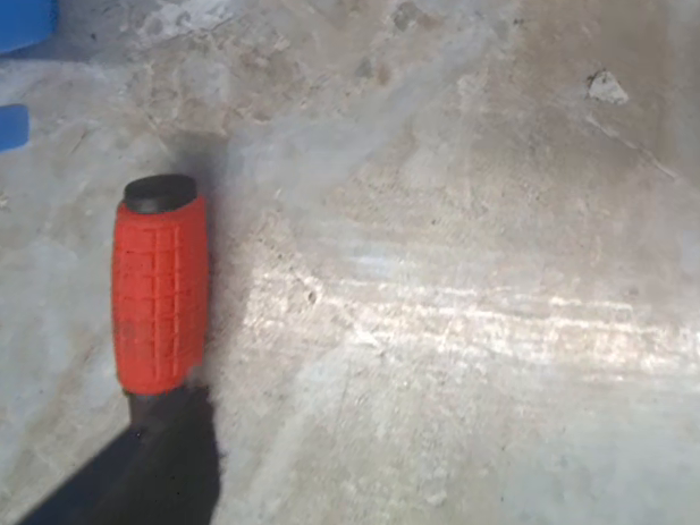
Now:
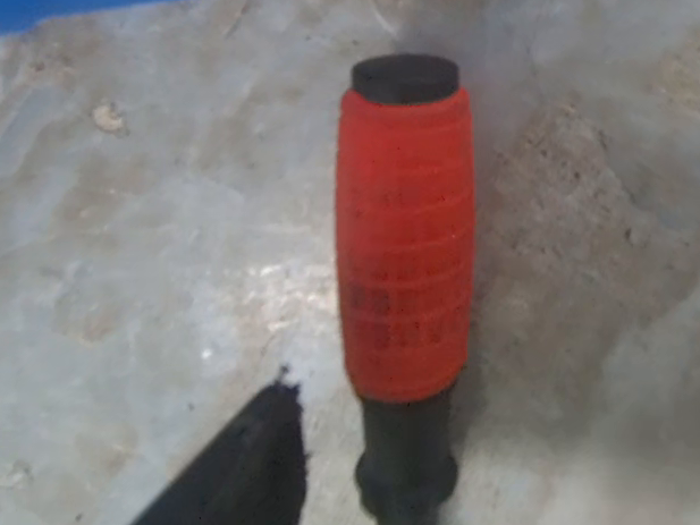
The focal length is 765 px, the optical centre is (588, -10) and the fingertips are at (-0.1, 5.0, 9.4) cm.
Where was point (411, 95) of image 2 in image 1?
[161, 205]
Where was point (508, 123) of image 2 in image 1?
[239, 219]
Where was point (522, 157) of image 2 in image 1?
[247, 241]
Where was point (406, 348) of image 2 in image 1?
[153, 363]
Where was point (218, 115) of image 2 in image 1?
[64, 202]
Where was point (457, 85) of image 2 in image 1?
[197, 196]
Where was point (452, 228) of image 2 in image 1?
[185, 289]
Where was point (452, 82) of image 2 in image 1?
[190, 195]
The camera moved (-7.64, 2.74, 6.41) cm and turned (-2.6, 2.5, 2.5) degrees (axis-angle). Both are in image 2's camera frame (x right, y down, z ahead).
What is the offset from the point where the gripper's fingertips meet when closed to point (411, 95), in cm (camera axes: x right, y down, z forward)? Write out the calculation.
In image 1: (161, 205)
Lens distortion: small
Corrected for the turn = (161, 205) rotated by (2.6, -2.5, -2.5) degrees = (131, 192)
Disparity in x = 131 - 411 = -280 px
Pixels from centre = 131 - 588 = -457 px
Depth = (focal length * move right - pixels from centre * move ahead) / disparity = (765 * (-7.64) - (-457) * 6.41) / (-280) = (-5844.6 - (-2929.37)) / (-280) = -2915.23 / (-280) = 10.4 cm
Right of the camera = (x - centre x) * depth / focal length = (411 - 588) * 10.4 / 765 = -2.4 cm
Down from the camera = (y - centre y) * depth / focal length = (95 - (-10)) * 10.4 / 765 = 1.4 cm
Offset = (right, down, depth) - fingertips = (-2.4, 1.4, 10.4) - (-0.1, 5.0, 9.4) = (-2.3, -3.6, 1.0) cm
Is that point where the fingertips would close? no
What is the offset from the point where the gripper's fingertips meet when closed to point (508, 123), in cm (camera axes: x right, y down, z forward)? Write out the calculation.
In image 1: (239, 219)
Lens distortion: small
Corrected for the turn = (239, 219) rotated by (2.6, -2.5, -2.5) degrees = (212, 202)
Disparity in x = 212 - 508 = -296 px
Pixels from centre = 212 - 588 = -376 px
Depth = (focal length * move right - pixels from centre * move ahead) / disparity = (765 * (-7.64) - (-376) * 6.41) / (-296) = (-5844.6 - (-2410.16)) / (-296) = -3434.44 / (-296) = 11.6 cm
Right of the camera = (x - centre x) * depth / focal length = (508 - 588) * 11.6 / 765 = -1.2 cm
Down from the camera = (y - centre y) * depth / focal length = (123 - (-10)) * 11.6 / 765 = 2.0 cm
Offset = (right, down, depth) - fingertips = (-1.2, 2.0, 11.6) - (-0.1, 5.0, 9.4) = (-1.1, -3.0, 2.2) cm
Is that point where the fingertips would close? no
